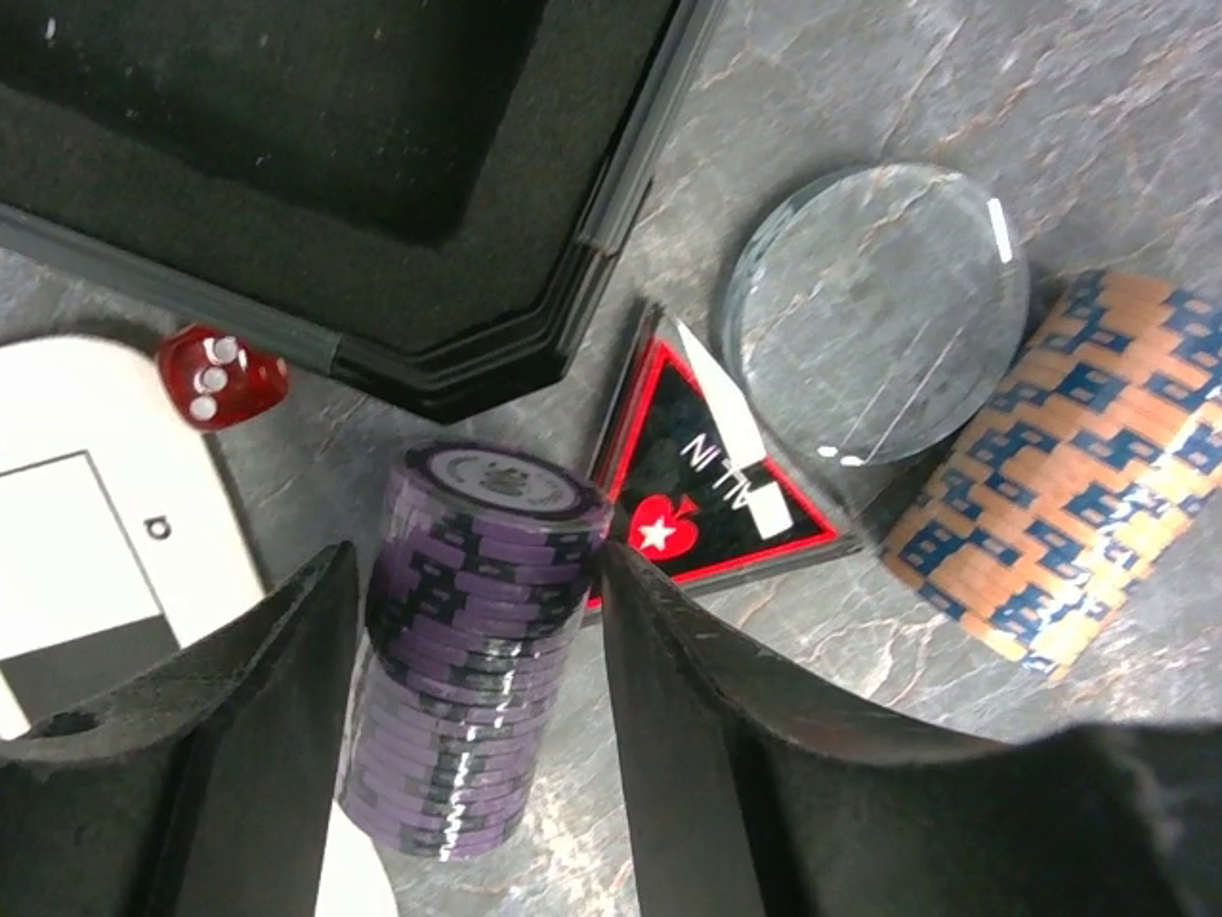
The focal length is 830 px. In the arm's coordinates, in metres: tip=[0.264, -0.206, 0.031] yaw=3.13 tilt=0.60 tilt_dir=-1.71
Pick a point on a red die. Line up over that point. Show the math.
Red die: pixel (226, 383)
Going straight down, the gripper lands at: (479, 564)
Gap right in the picture: about -0.042 m
Gap up in the picture: about 0.034 m
Picture right, in the arm's axes = (cos(yaw), sin(yaw)) = (cos(3.13), sin(3.13)) = (-1.000, 0.012)
Picture up, in the arm's axes = (-sin(yaw), cos(yaw)) = (-0.012, -1.000)
Move = gap right * picture right + gap up * picture up = -0.042 * (-1.000, 0.012) + 0.034 * (-0.012, -1.000) = (0.042, -0.035) m
New position = tip + move = (0.264, -0.206) + (0.042, -0.035) = (0.306, -0.241) m
Distance to move = sqrt(0.042^2 + (-0.035)^2) = 0.055 m
Lined up before the move (within 0.02 m)? 0.055 >= 0.02, so no
